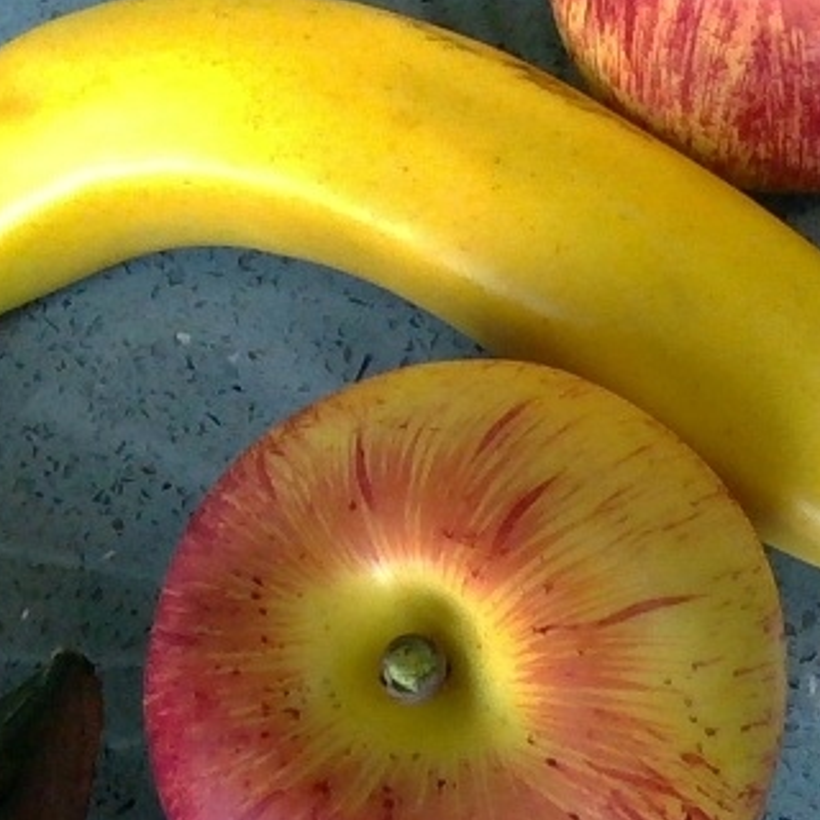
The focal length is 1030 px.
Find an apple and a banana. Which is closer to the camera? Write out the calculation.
Apple: at (467, 690), depth ≈ 10.1 cm
Banana: at (357, 139), depth ≈ 14.2 cm
Compare the depths: 10.1 < 14.2
Closer to the camera: apple
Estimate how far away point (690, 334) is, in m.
0.13
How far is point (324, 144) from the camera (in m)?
0.14
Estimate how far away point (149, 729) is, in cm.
10.9
